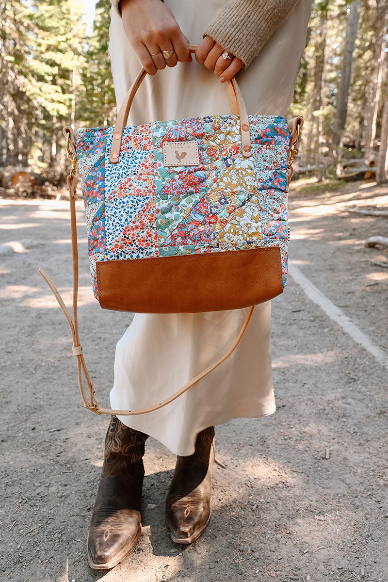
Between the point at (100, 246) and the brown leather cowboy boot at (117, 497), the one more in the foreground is the point at (100, 246).
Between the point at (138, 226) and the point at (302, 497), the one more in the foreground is the point at (138, 226).
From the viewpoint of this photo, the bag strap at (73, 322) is 1.21 m away.
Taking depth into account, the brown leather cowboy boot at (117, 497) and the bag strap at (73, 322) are 0.34 m apart.
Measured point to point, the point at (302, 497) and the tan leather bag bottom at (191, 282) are 0.55 m apart.
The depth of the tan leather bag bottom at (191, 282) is 1.05 m.
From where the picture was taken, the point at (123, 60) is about 1.16 m away.
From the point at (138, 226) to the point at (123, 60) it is 0.32 m.
